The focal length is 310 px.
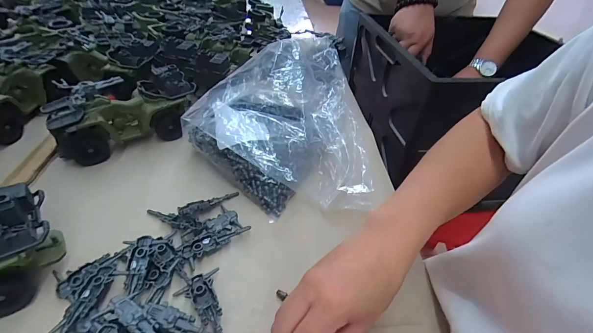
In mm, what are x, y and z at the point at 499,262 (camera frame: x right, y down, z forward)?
(141, 67, 218)

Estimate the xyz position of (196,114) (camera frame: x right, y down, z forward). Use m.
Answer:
(-0.135, -0.070, 0.423)

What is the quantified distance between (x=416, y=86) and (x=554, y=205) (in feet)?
1.339

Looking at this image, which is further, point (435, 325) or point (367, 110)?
point (367, 110)

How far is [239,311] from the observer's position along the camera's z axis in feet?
0.969

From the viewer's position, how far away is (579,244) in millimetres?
181

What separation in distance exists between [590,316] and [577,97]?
0.160 m

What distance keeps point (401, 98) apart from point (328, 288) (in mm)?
501

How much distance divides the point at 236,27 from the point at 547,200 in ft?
2.551

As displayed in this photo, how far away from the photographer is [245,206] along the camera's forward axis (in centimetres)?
40.7

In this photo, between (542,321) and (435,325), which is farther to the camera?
(435,325)

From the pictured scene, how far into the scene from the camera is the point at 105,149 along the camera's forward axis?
453 millimetres

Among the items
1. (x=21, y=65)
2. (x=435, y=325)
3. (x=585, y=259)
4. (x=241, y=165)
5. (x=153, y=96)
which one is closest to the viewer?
(x=585, y=259)

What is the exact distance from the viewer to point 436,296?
31.4 cm

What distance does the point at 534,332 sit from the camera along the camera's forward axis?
7.43 inches

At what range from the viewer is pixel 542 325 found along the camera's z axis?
18.6 centimetres

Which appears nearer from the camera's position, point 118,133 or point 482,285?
point 482,285

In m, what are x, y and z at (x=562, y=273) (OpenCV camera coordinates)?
(0.156, 0.063, 0.183)

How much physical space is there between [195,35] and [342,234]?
53.8 cm

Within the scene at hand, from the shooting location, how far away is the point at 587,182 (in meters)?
0.190

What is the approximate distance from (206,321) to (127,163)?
302 millimetres

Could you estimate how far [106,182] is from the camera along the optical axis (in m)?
0.484

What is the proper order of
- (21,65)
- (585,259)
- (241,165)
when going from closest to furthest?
(585,259), (241,165), (21,65)
